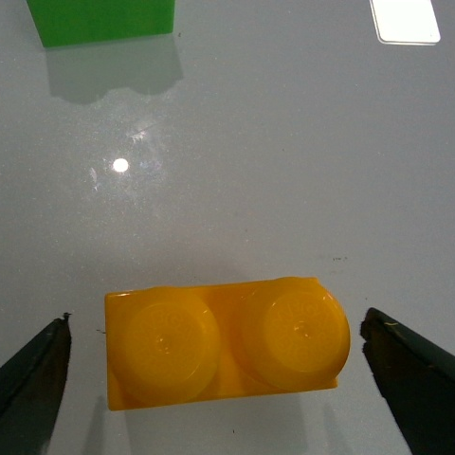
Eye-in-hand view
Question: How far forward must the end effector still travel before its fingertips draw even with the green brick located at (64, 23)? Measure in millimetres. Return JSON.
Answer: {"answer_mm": 115}

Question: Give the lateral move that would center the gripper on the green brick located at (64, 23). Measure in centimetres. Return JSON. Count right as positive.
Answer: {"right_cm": -5.6}

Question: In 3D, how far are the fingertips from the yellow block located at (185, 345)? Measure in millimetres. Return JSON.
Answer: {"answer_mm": 18}

